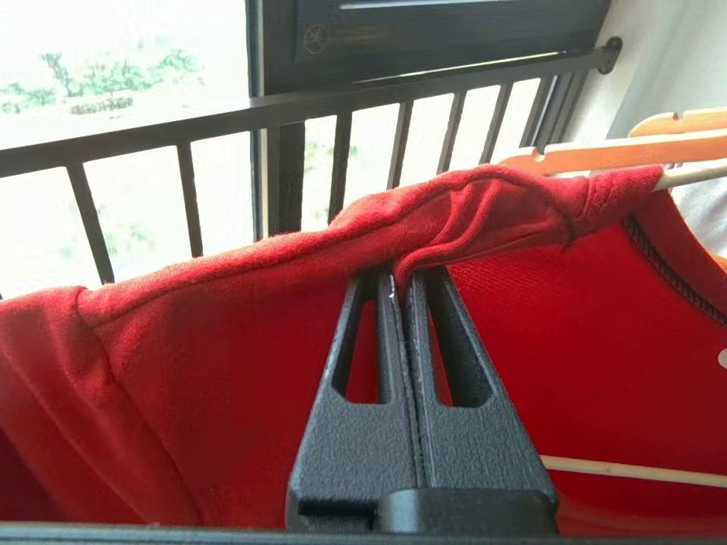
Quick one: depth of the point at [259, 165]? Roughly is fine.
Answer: I'd say 77 centimeters.
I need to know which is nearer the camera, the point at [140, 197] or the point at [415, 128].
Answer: Looks like the point at [140, 197].
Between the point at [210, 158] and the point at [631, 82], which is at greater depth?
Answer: The point at [631, 82] is further.
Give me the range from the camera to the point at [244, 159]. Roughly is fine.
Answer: 74 centimeters from the camera.
